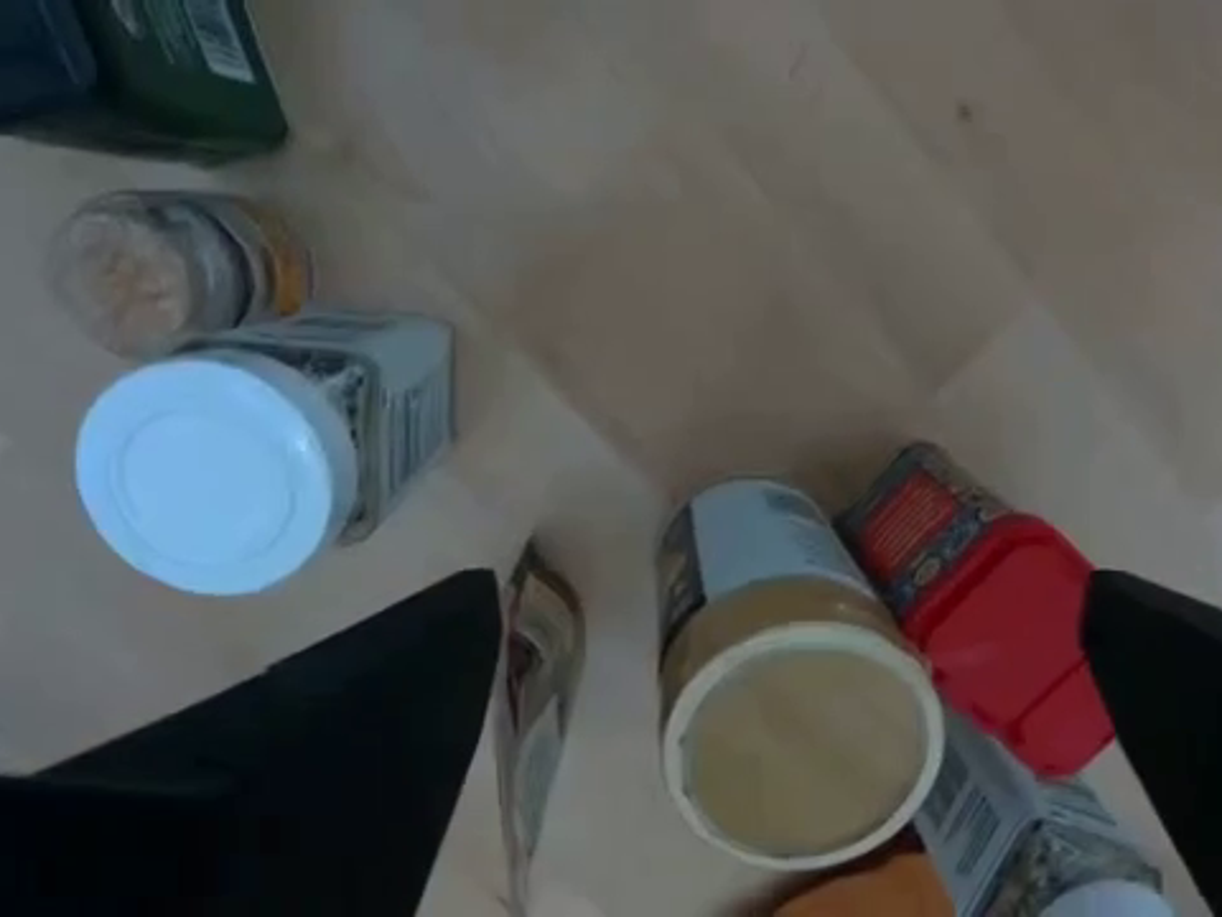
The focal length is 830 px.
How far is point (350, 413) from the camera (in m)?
0.17
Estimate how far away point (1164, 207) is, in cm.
25.8
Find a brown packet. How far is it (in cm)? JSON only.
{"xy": [540, 671], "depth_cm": 22.2}
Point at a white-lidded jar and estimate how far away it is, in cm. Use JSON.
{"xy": [258, 444], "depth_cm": 14.8}
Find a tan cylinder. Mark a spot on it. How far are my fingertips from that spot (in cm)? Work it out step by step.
Where the fingertips would meet: pixel (796, 602), depth ≈ 10.9 cm
Tan cylinder: pixel (800, 701), depth ≈ 16.9 cm
Ahead = object depth - fingertip depth = 16.9 - 10.9 = 6.0 cm
Right of the fingertips ≈ 0.7 cm
Down from the fingertips ≈ 3.0 cm
Distance = √(ahead² + right² + down²) = √(6.0² + 0.7² + 3.0²) = 6.7 cm
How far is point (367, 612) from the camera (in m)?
0.27
